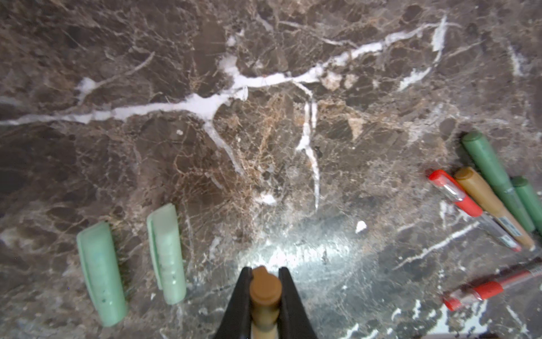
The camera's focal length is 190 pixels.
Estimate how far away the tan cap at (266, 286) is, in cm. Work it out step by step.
Physical size: about 1.2 cm
Opposite edges: (250, 283), (281, 289)
Size in the image = sqrt((281 - 250)^2 + (289 - 283)^2) = 32 px
Distance = focal length * physical size / size in the image = 190 * 1.2 / 32 = 7.1 cm
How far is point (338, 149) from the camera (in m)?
0.136
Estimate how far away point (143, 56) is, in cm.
10.1
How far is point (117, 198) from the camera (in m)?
0.110
